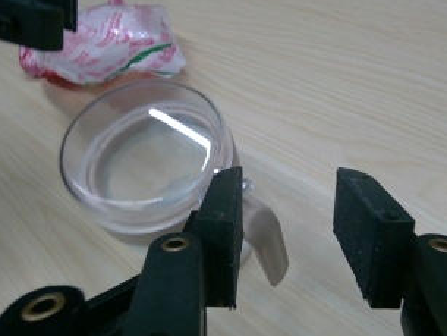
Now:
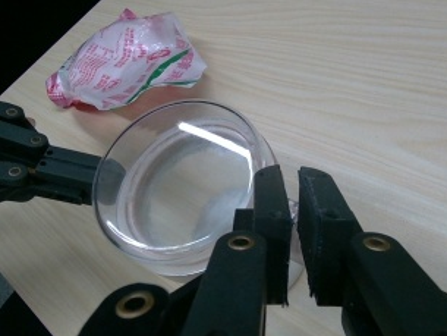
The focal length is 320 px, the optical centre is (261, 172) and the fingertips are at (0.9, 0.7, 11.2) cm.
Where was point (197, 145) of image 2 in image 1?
[162, 130]
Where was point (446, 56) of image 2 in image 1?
[399, 92]
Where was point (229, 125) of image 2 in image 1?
[198, 116]
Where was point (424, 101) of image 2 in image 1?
[375, 127]
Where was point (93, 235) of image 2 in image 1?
[43, 204]
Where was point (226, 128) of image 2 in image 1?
[194, 118]
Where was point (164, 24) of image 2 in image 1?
[152, 15]
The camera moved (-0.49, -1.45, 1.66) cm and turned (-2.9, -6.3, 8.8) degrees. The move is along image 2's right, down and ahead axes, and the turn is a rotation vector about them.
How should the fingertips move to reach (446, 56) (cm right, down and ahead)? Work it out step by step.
Match in image 1: (399, 92)
Lens distortion: small
Corrected for the turn = (399, 92) rotated by (2.9, 6.3, -8.8) degrees = (429, 45)
Shift in x = 429 - 446 = -17 px
Pixels from centre = 429 - 261 = 168 px
Depth = (focal length * move right - pixels from centre * move ahead) / shift = (320 * (-0.49) - 168 * 1.66) / (-17) = (-156.8 - 278.88) / (-17) = -435.68 / (-17) = 25.6 cm
Right of the camera ~ 14.9 cm
Down from the camera ~ -9.4 cm
Offset = (right, down, depth) - fingertips = (14.9, -9.4, 25.6) - (0.9, 0.7, 11.2) = (14.0, -10.1, 14.4) cm
Between the fingers? no
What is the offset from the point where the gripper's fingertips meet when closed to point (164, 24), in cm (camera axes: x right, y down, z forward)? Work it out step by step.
Match in image 1: (152, 15)
Lens distortion: small
Corrected for the turn = (152, 15) rotated by (2.9, 6.3, -8.8) degrees = (164, 16)
Shift in y = 16 - 24 = -8 px, too small to triangulate
Depth by eye ~ 29.2 cm
Right of the camera ~ -8.9 cm
Down from the camera ~ -13.7 cm
Offset = (right, down, depth) - fingertips = (-8.9, -13.7, 29.2) - (0.9, 0.7, 11.2) = (-9.8, -14.4, 18.0) cm
Between the fingers? no
